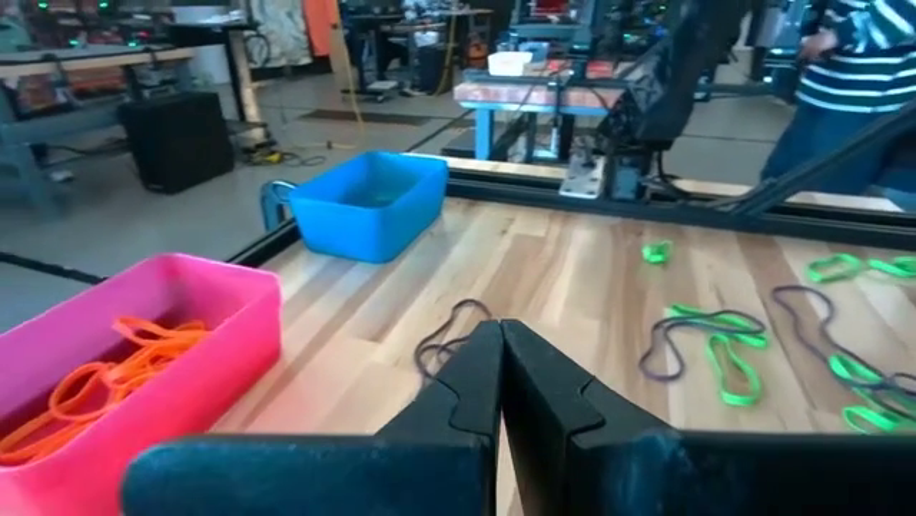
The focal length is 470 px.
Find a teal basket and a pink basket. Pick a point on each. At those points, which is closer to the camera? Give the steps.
Teal basket: pixel (374, 231), depth ≈ 47.4 cm
Pink basket: pixel (176, 288), depth ≈ 38.8 cm
Comparison: 38.8 < 47.4
Closer to the camera: pink basket
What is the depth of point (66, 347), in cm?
32.0
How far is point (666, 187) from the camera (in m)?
0.608
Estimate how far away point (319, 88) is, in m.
5.555
